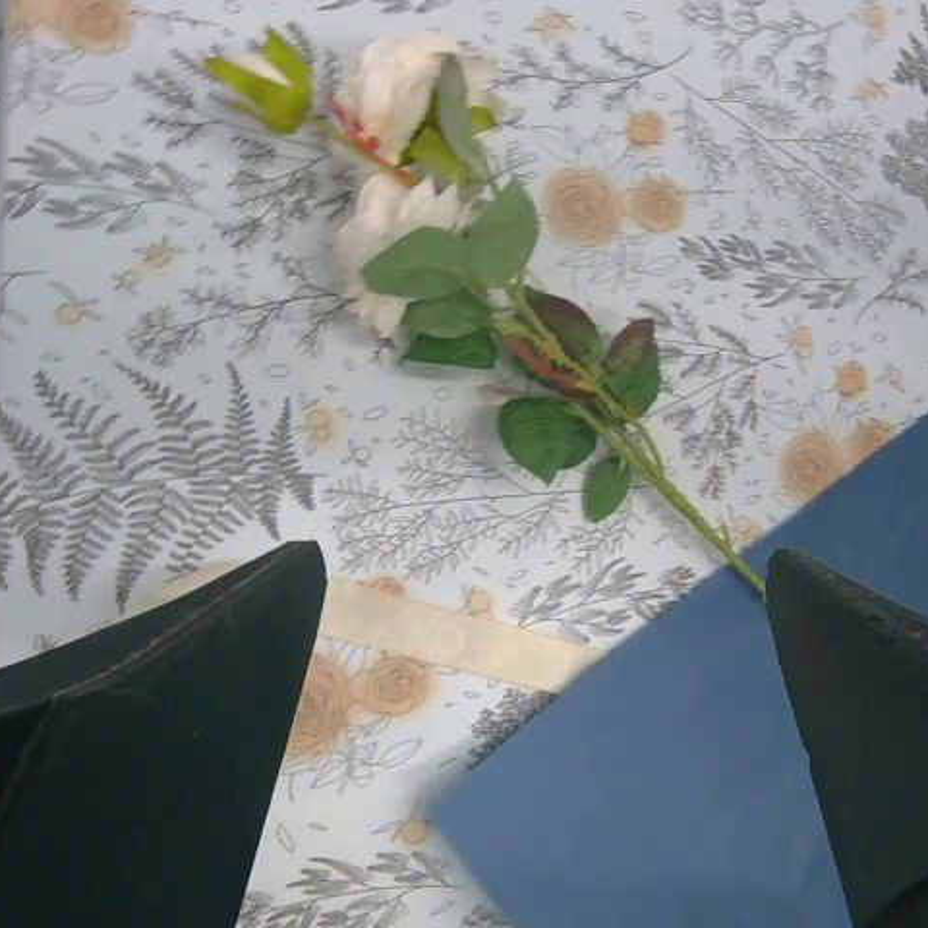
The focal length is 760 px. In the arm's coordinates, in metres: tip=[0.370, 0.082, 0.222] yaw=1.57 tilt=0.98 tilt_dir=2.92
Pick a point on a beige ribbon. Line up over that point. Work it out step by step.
Beige ribbon: pixel (368, 617)
Where the gripper would land: (409, 538)
Error right in the picture ≈ -0.017 m
Error up in the picture ≈ -0.035 m
Picture right, in the arm's axes = (cos(yaw), sin(yaw)) = (cos(1.57), sin(1.57)) = (0.001, 1.000)
Picture up, in the arm's axes = (-sin(yaw), cos(yaw)) = (-1.000, 0.001)
Move = error right × picture right + error up × picture up = -0.017 × (0.001, 1.000) + (-0.035) × (-1.000, 0.001) = (0.035, -0.017) m
Goal = tip + move = (0.370, 0.082) + (0.035, -0.017) = (0.405, 0.065) m
Length of the move = √(0.035² + (-0.017)²) = 0.039 m
Already lined up (within 0.02 m)? 0.039 ≥ 0.02, so no
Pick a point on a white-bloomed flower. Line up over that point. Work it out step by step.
White-bloomed flower: pixel (391, 211)
Where the gripper would land: (409, 538)
Error right in the picture ≈ -0.016 m
Error up in the picture ≈ 0.130 m
Picture right, in the arm's axes = (cos(yaw), sin(yaw)) = (cos(1.57), sin(1.57)) = (0.001, 1.000)
Picture up, in the arm's axes = (-sin(yaw), cos(yaw)) = (-1.000, 0.001)
Move = error right × picture right + error up × picture up = -0.016 × (0.001, 1.000) + 0.130 × (-1.000, 0.001) = (-0.130, -0.016) m
Goal = tip + move = (0.370, 0.082) + (-0.130, -0.016) = (0.240, 0.066) m
Length of the move = √((-0.130)² + (-0.016)²) = 0.131 m
Already lined up (within 0.02 m)? 0.131 ≥ 0.02, so no
